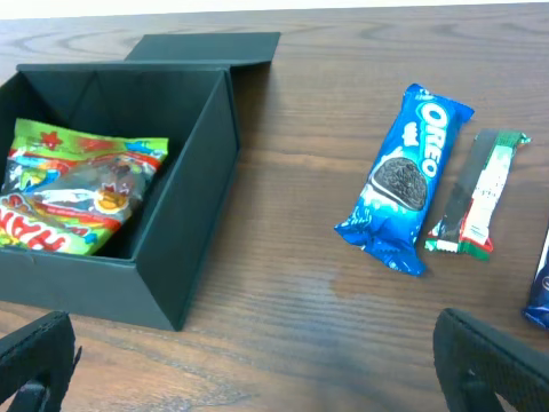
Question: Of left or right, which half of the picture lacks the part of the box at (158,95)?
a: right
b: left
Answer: a: right

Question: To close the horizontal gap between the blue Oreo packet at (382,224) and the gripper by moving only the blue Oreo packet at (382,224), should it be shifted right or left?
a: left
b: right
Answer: a: left

